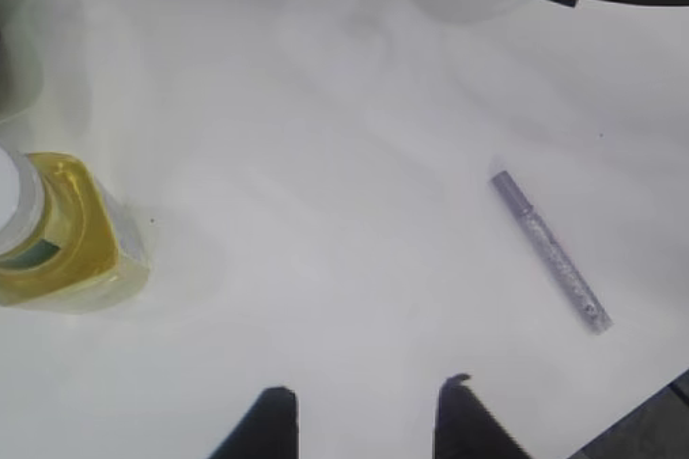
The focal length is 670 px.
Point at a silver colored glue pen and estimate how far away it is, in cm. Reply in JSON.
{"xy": [552, 253], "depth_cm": 45.5}
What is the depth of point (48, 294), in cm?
28.3
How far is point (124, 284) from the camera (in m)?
0.365
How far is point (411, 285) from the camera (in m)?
0.445
